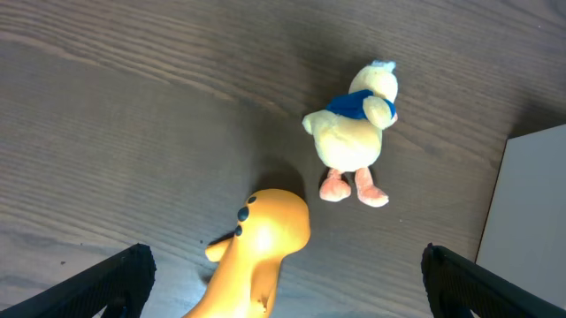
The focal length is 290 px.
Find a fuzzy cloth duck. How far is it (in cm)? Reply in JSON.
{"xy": [347, 126], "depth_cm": 26.0}
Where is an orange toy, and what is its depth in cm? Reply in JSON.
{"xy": [271, 234], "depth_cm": 24.2}
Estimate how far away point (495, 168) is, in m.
0.333
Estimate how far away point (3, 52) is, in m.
0.313
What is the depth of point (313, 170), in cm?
31.7
